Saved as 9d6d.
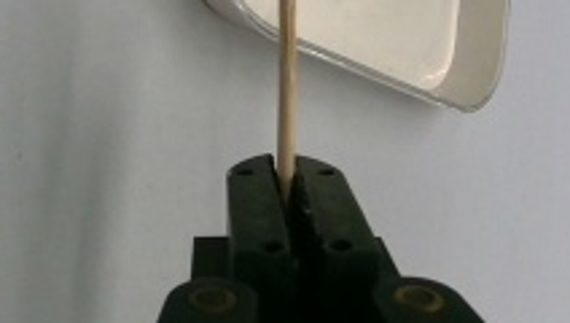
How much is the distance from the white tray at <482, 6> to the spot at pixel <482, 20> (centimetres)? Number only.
0.5

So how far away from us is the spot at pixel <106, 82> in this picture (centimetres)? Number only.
12.8

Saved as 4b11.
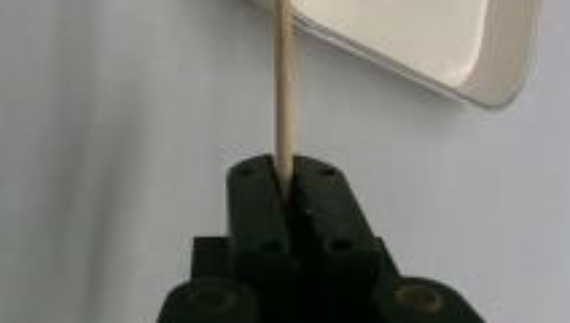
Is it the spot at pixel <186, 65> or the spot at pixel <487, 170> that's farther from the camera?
spot at pixel <487, 170>

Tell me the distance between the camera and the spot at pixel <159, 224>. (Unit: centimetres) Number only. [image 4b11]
13.4

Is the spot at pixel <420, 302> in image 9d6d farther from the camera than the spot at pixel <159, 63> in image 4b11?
No.

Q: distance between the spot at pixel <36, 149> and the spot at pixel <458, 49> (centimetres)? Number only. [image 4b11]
16.1

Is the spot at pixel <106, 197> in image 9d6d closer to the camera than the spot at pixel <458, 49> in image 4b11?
Yes.

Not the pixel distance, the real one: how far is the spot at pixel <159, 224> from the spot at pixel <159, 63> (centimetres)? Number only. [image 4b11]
3.7

